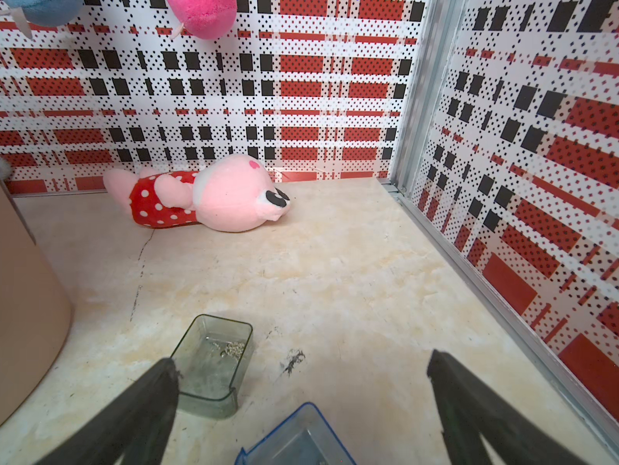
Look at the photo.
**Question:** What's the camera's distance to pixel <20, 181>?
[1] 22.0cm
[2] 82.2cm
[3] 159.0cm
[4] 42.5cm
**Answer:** [4]

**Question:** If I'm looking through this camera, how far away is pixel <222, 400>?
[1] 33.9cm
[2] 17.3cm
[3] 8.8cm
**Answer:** [2]

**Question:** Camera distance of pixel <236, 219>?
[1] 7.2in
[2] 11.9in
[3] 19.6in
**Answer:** [2]

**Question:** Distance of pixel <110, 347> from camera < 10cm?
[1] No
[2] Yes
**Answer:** [1]

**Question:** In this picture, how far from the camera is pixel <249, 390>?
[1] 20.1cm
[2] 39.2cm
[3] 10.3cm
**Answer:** [1]

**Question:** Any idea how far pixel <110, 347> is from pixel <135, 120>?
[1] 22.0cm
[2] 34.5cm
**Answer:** [2]

